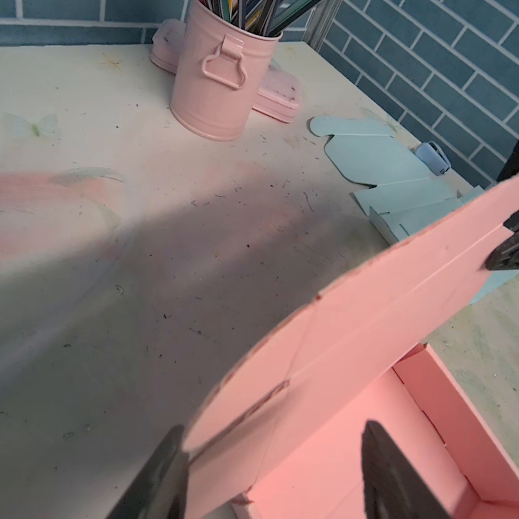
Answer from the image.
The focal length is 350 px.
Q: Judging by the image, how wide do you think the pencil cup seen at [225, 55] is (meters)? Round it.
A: 0.09 meters
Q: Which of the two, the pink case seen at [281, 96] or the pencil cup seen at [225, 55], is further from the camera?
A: the pink case
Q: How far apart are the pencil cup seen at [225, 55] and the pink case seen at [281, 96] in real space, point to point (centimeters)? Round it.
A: 15 centimeters
